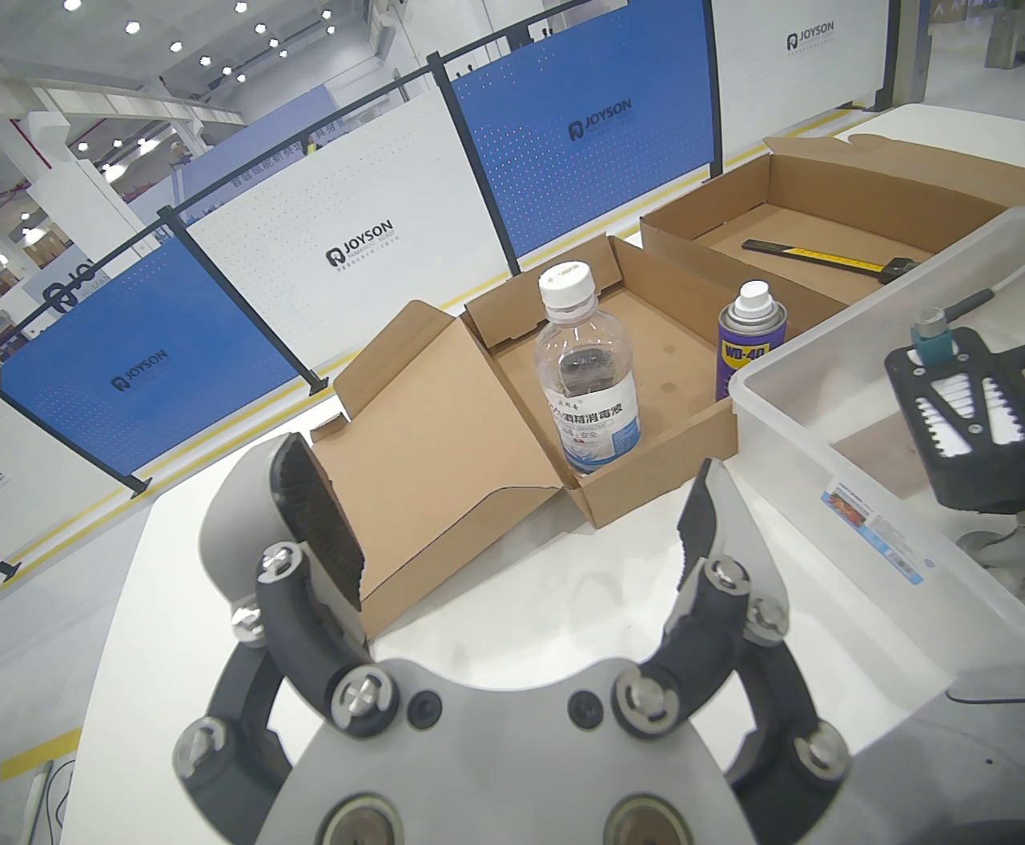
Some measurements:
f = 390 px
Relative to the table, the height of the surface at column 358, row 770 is 9.0 inches.
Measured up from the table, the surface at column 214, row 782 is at 9.1 inches.
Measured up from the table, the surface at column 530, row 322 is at 0.8 inches.
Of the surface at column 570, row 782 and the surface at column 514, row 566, the surface at column 514, row 566 is lower.
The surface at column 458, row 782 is 8.9 inches above the table.
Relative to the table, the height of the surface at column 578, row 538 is 0.0 inches.
